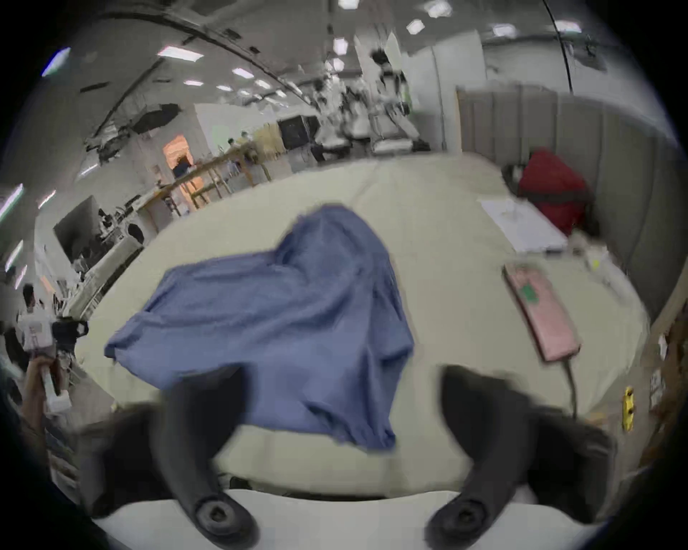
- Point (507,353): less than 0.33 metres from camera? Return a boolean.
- true
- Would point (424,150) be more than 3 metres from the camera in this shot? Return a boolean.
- false
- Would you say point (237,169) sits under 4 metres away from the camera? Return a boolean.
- false
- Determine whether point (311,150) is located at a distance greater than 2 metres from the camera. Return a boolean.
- true
